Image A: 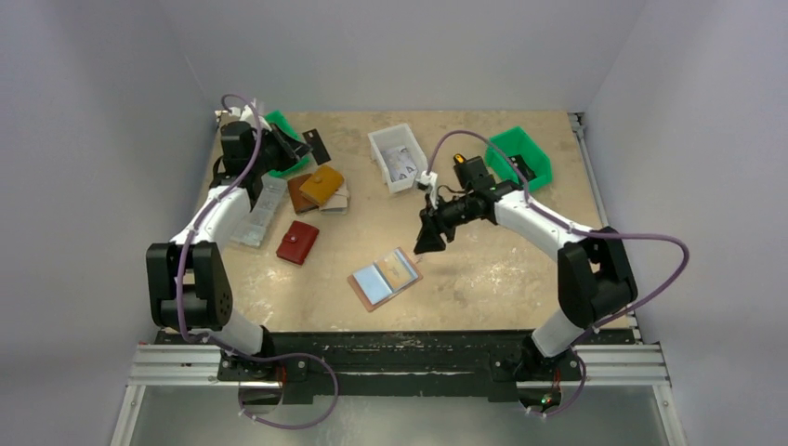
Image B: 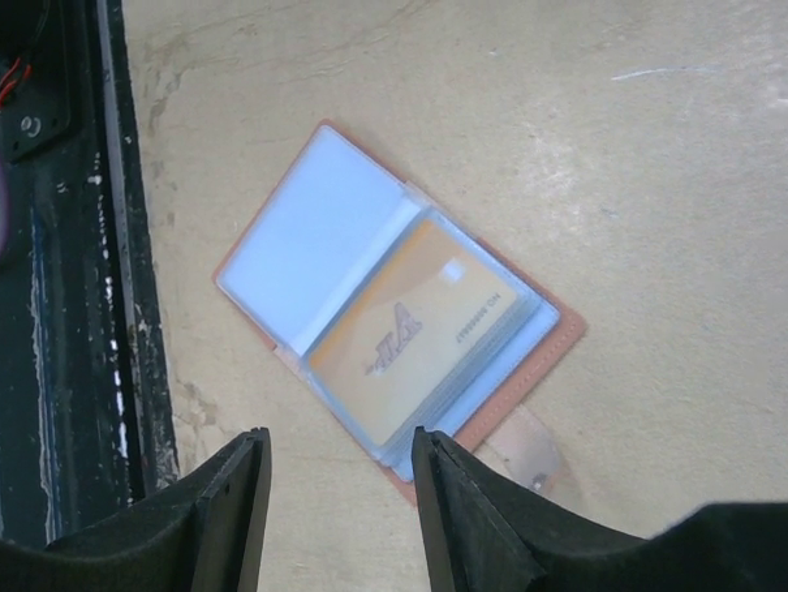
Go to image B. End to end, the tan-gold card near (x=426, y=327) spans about 3.4 in.
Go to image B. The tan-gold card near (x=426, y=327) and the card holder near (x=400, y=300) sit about 0.7 in from each other.
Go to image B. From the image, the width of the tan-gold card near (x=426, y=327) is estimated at 2.2 in.
